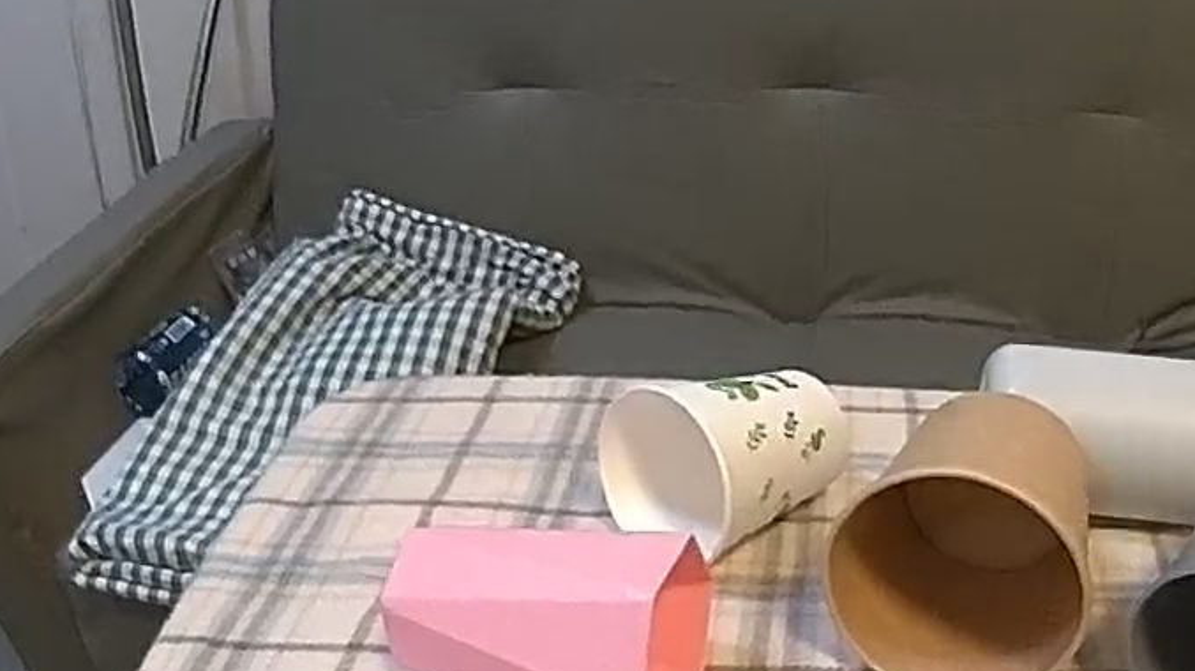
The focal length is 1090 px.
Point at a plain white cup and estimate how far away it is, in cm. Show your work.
Position in the image: (1116, 433)
Opposite edges: (1099, 515), (1115, 354)
Apparent size = sqrt((1115 - 1099)**2 + (515 - 354)**2) = 162 px
True size ~ 6.7 cm
Distance from the camera = focal length * true size / apparent size = 1090 * 6.7 / 162 = 45.1 cm
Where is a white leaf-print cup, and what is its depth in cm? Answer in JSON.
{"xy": [728, 459], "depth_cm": 38.4}
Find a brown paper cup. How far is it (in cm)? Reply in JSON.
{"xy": [966, 548], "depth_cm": 40.1}
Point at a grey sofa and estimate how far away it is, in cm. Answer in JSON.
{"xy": [816, 168], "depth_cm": 103.4}
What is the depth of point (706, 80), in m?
1.012
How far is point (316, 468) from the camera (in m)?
0.474
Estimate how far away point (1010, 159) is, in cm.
100.9
